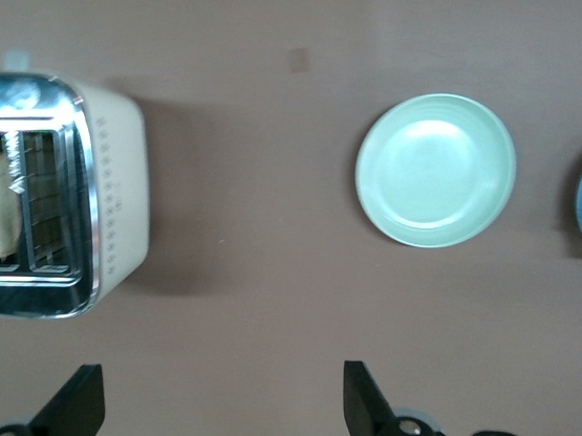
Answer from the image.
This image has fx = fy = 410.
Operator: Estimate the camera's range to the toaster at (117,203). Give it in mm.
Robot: 447 millimeters.
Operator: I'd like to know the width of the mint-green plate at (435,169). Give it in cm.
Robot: 20.8 centimeters.
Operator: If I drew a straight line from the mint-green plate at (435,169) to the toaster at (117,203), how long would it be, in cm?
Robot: 40.7 centimeters.
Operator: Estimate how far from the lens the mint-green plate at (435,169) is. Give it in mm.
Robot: 540 millimeters.
